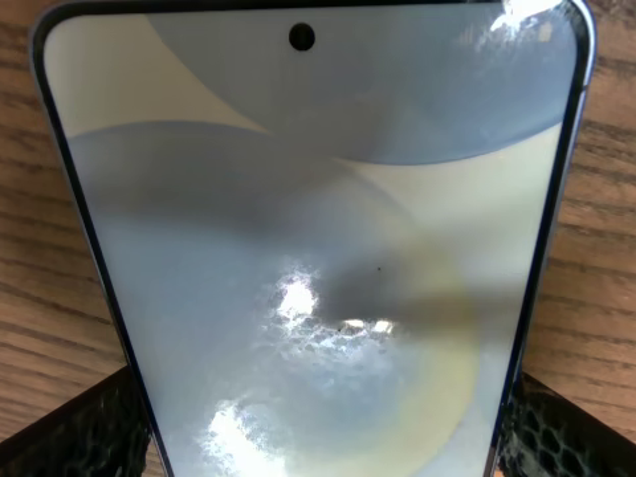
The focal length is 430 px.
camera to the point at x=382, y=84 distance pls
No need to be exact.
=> 2 inches.
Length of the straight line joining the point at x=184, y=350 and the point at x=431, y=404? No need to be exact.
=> 2 inches.
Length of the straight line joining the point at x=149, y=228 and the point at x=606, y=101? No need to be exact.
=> 3 inches.
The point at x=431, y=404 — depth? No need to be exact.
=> 3 inches.
